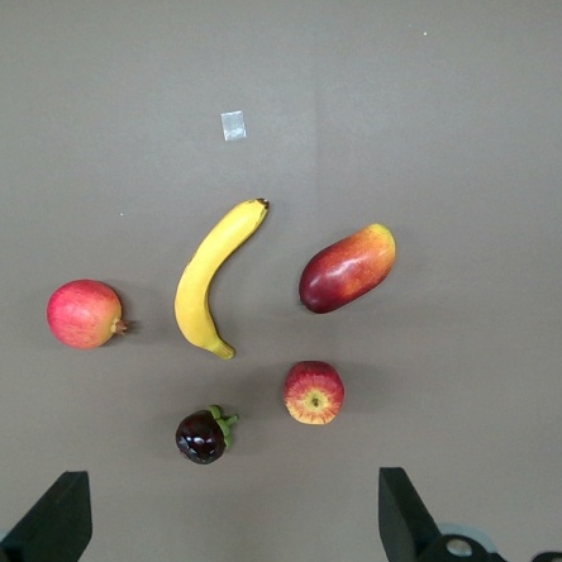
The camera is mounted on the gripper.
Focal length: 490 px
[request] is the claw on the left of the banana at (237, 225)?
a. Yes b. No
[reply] b
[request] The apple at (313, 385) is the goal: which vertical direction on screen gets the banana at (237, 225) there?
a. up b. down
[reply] b
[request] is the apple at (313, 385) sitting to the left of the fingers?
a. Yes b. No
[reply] b
